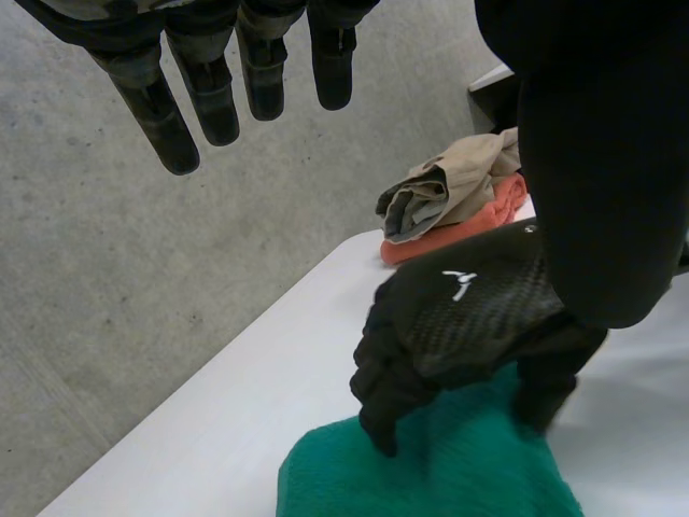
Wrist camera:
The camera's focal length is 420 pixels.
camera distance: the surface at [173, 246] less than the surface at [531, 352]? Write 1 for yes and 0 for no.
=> 0
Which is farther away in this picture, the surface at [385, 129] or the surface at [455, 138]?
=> surface at [455, 138]
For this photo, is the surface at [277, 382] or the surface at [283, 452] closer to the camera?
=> surface at [283, 452]
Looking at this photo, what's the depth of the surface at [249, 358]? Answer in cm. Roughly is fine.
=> 66
